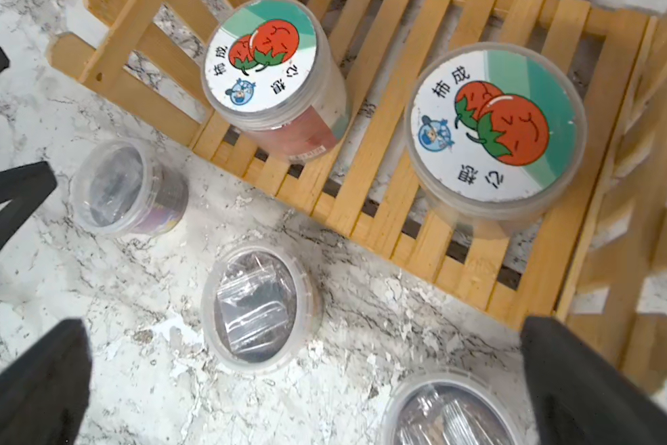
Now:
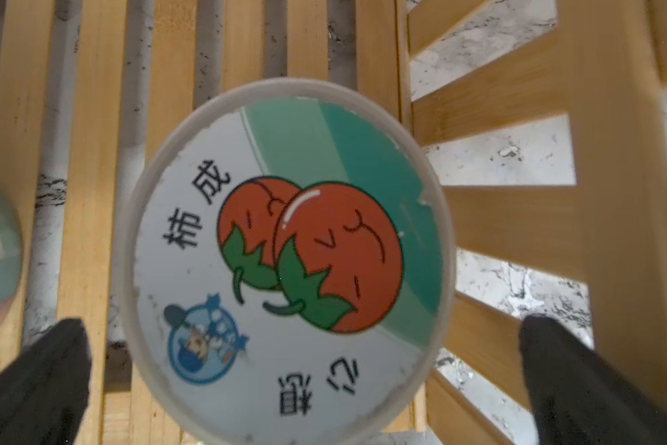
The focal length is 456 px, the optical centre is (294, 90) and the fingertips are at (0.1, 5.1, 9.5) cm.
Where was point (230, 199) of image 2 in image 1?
[466, 85]
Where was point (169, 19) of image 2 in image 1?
[462, 36]
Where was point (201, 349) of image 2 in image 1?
[432, 137]
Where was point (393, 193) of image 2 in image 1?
[554, 113]
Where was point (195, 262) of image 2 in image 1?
[442, 104]
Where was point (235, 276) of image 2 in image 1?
[457, 116]
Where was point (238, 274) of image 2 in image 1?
[458, 116]
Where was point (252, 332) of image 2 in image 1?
[456, 141]
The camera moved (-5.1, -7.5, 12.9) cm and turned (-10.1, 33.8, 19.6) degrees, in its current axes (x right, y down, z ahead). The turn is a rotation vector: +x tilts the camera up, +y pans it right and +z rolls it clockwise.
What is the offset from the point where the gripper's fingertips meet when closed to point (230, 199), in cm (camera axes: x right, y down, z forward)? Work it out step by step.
In image 1: (466, 85)
Lens distortion: small
Without the rotation = (466, 85) rotated by (10.1, -33.8, -19.6) degrees = (167, -6)
Shift in y = -6 − 199 = -205 px
Pixels from centre = -6 − 90 = -96 px
Depth = (focal length × move down − pixels from centre × move ahead) ÷ shift = (456 × (-7.5) − (-96) × 12.9) ÷ (-205) = (-3420 − (-1238.4)) ÷ (-205) = -2181.6 ÷ (-205) = 10.6 cm
Right of the camera = (x − centre x) × depth ÷ focal length = (230 − 294) × 10.6 ÷ 456 = -1.5 cm
Down from the camera = (y − centre y) × depth ÷ focal length = (199 − 90) × 10.6 ÷ 456 = 2.5 cm
Offset = (right, down, depth) − fingertips = (-1.5, 2.5, 10.6) − (0.1, 5.1, 9.5) = (-1.6, -2.6, 1.1) cm
Is that point where the fingertips would close? no
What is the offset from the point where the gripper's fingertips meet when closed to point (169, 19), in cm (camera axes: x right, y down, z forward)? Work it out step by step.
In image 1: (462, 36)
Lens distortion: small
Without the rotation = (462, 36) rotated by (10.1, -33.8, -19.6) degrees = (146, -55)
Shift in y = -55 − 19 = -74 px
Pixels from centre = -55 − 90 = -145 px
Depth = (focal length × move down − pixels from centre × move ahead) ÷ shift = (456 × (-7.5) − (-145) × 12.9) ÷ (-74) = (-3420 − (-1870.5)) ÷ (-74) = -1549.5 ÷ (-74) = 20.9 cm
Right of the camera ≈ -5.7 cm
Down from the camera ≈ -3.0 cm
Offset = (right, down, depth) − fingertips = (-5.7, -3.0, 20.9) − (0.1, 5.1, 9.5) = (-5.8, -8.1, 11.4) cm
Is that point where the fingertips would close? no
